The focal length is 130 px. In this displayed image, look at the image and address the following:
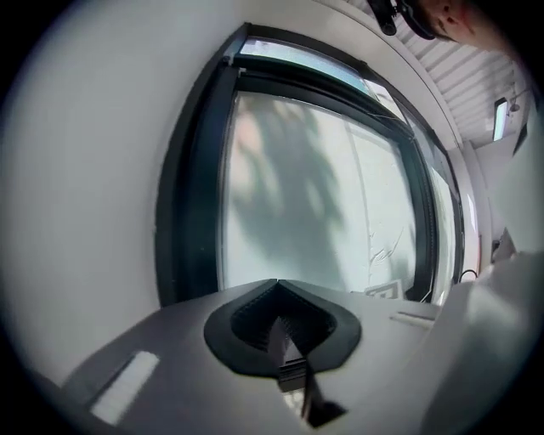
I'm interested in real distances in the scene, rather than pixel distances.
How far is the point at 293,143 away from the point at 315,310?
359 mm

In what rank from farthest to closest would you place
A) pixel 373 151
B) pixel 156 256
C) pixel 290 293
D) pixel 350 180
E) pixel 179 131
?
pixel 373 151 → pixel 350 180 → pixel 179 131 → pixel 156 256 → pixel 290 293

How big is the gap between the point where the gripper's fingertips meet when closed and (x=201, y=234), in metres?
0.128

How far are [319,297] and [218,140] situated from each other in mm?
247

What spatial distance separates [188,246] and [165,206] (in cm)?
6.7

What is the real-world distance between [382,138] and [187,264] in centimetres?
79.3

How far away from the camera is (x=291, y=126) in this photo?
12.70 inches

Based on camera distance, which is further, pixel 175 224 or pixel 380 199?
pixel 380 199

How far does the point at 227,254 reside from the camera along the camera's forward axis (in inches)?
9.93

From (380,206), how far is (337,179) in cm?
19.9

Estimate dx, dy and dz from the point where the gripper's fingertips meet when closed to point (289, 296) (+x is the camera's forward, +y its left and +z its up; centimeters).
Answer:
(-2.3, -0.4, -0.7)

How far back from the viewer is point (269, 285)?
9.5 cm

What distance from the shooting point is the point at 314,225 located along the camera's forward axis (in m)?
0.300

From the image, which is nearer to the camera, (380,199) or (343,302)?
(343,302)

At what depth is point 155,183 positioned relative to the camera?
0.152m

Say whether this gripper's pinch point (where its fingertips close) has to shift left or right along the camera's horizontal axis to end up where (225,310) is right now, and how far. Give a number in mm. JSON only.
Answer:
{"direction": "left", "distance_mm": 35}

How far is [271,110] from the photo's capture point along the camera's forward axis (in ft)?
1.039

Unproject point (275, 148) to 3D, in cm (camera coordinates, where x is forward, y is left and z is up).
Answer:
(30.3, -0.6, 17.4)

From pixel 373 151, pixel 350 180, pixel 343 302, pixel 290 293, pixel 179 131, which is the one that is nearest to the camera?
pixel 343 302

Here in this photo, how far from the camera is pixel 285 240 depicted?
0.281 metres

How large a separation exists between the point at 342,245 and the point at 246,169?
0.306m

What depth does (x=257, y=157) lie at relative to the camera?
0.951 feet

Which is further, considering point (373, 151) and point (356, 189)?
point (373, 151)

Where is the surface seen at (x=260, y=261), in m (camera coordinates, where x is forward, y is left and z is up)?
(0.265, 0.028, -0.096)

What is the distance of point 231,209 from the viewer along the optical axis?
26.5 centimetres

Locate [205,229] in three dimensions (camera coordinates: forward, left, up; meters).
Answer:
(0.171, 0.098, -0.019)

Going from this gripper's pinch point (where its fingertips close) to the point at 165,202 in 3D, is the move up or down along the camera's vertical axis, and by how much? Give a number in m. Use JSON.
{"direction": "up", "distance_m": 0.074}
